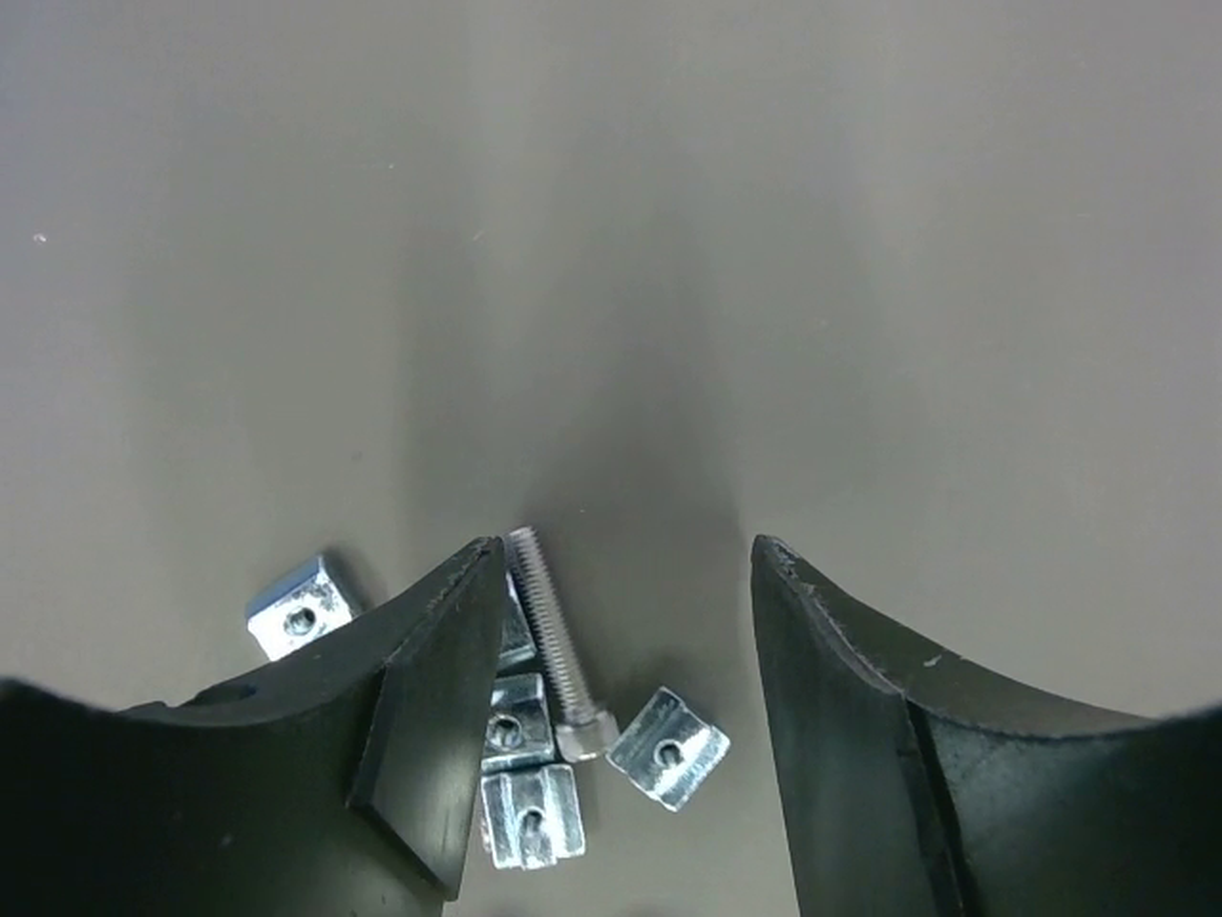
I'd like to know the width of the little square silver nut seen at (669,749). Use a full sentence.
=> The breadth of the little square silver nut seen at (669,749) is about 1.9 cm.
Looking at this photo, what's the depth of the silver screw seen at (587,730)? Use a full sentence.
=> The distance from the camera to the silver screw seen at (587,730) is 15.7 cm.
Need depth of the little square silver nut seen at (669,749) from the camera. Use a full sentence.
=> The camera sees the little square silver nut seen at (669,749) at a depth of 15.6 cm.
